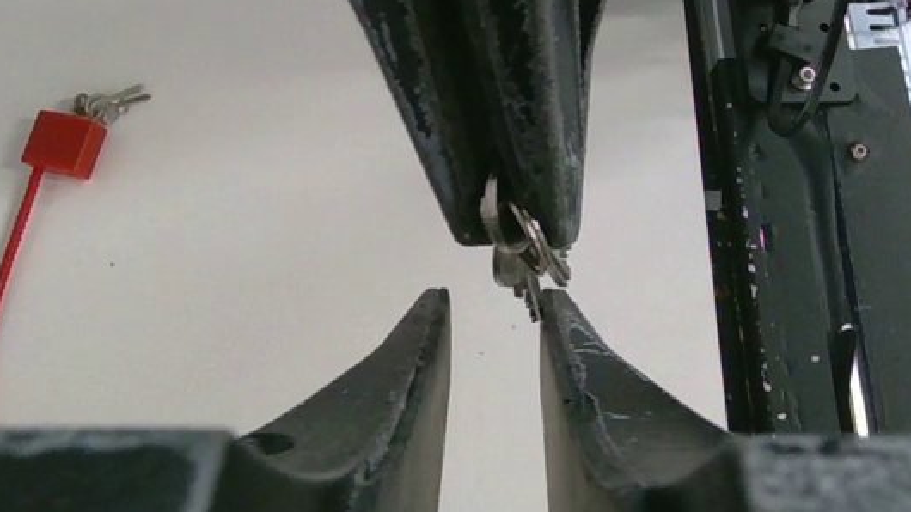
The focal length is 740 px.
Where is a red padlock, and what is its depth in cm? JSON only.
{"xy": [64, 141], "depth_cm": 39.9}
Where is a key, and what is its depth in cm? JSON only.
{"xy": [523, 262], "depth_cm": 11.3}
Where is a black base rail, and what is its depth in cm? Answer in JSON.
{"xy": [803, 232], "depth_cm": 43.4}
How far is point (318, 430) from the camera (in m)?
0.079
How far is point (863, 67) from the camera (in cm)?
46.3
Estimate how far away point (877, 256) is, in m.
0.433
